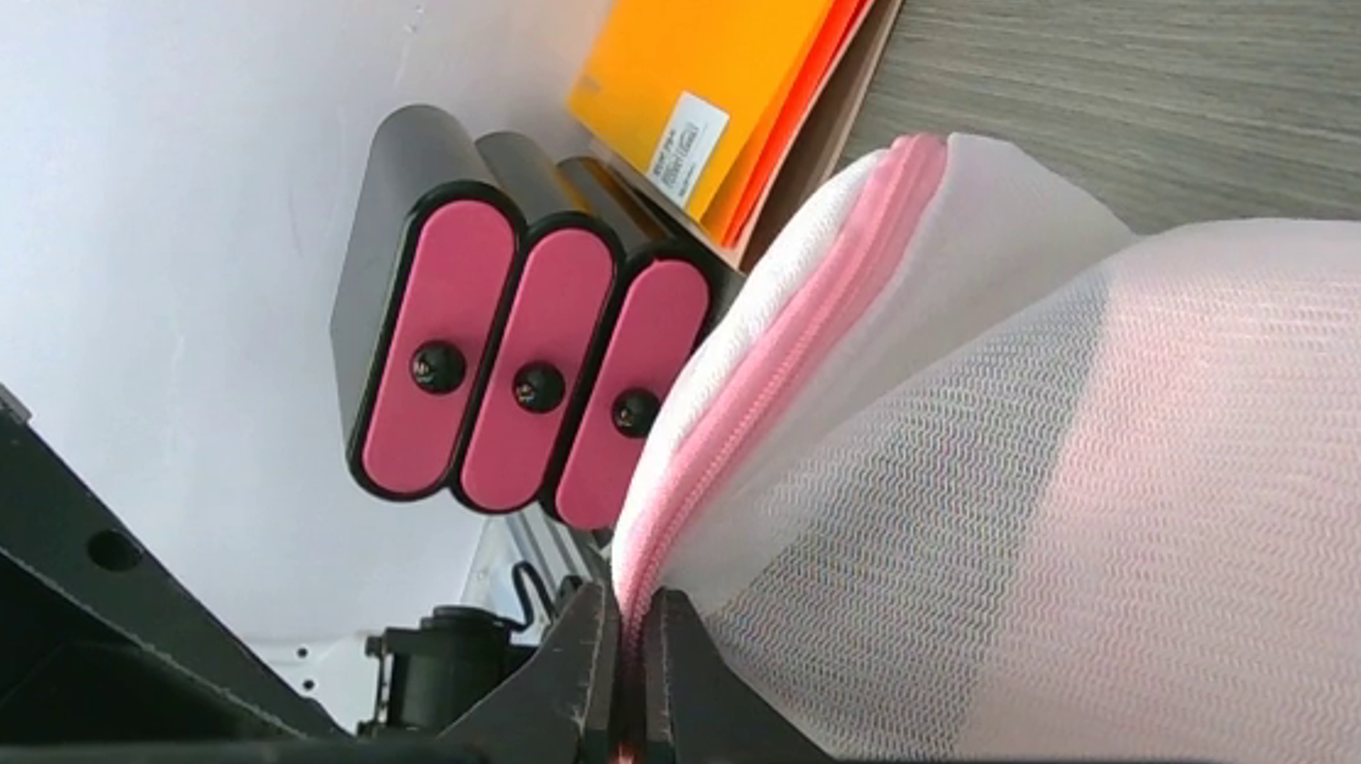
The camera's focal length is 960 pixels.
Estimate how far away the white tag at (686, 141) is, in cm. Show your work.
Actual size ≈ 5.0 cm
Endpoints: (663, 189), (706, 104)
Apparent size = sqrt((706 - 663)^2 + (189 - 104)^2) = 95 px
Distance from the camera = focal length * actual size / apparent size = 960 * 5.0 / 95 = 50.5 cm
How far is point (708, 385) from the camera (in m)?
0.135
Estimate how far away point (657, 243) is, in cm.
54.1
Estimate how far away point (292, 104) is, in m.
0.670
